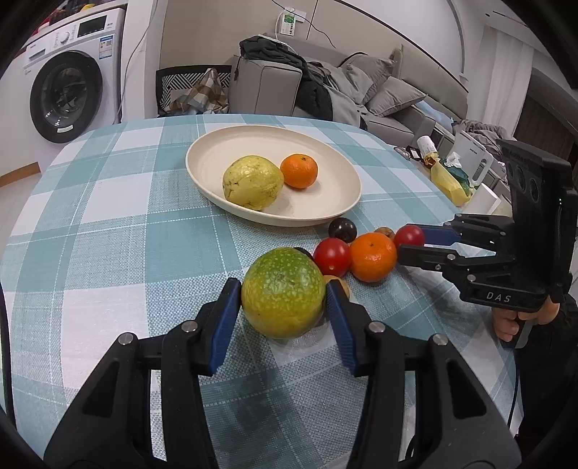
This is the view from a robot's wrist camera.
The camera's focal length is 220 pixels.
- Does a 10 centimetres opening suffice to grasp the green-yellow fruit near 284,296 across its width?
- yes
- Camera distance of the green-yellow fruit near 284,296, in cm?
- 10.1 centimetres
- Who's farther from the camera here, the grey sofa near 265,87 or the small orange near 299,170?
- the grey sofa
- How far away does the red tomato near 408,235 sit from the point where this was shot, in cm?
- 16.9 centimetres
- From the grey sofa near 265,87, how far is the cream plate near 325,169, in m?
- 0.715 metres
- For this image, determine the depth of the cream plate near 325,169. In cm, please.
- 28.5 centimetres
